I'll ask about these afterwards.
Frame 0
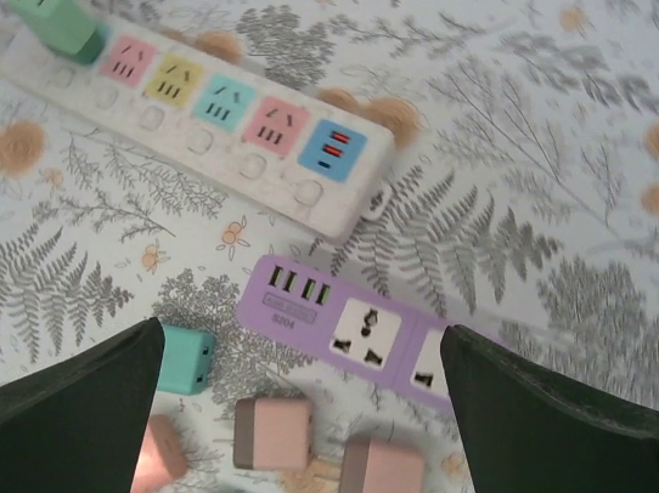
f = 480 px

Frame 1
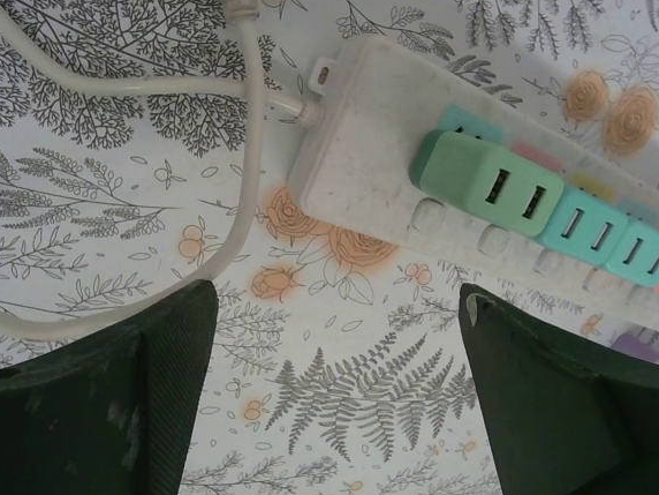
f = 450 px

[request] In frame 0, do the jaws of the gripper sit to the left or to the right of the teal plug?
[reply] right
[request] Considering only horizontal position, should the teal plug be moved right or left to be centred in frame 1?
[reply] left
